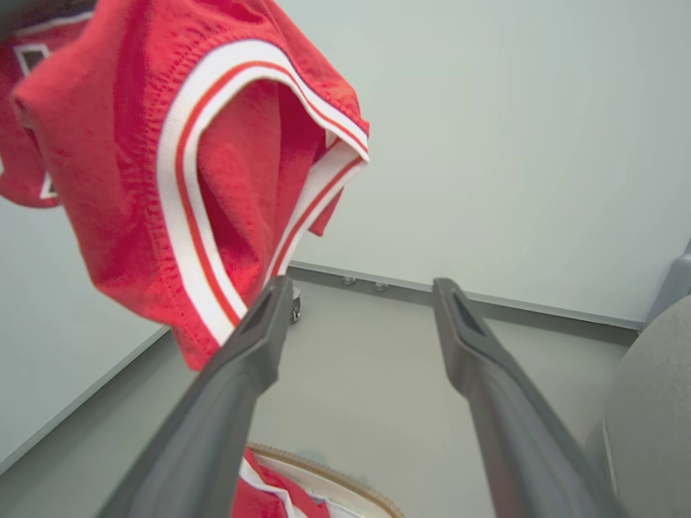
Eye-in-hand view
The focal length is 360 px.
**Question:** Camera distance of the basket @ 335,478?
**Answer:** approximately 398 millimeters

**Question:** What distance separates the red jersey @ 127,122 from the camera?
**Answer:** approximately 114 millimeters

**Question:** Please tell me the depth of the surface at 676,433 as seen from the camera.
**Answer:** approximately 294 millimeters

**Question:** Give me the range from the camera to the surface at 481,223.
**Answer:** approximately 712 millimeters

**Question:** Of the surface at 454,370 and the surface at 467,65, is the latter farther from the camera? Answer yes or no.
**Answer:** yes

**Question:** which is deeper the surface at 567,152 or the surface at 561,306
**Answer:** the surface at 561,306

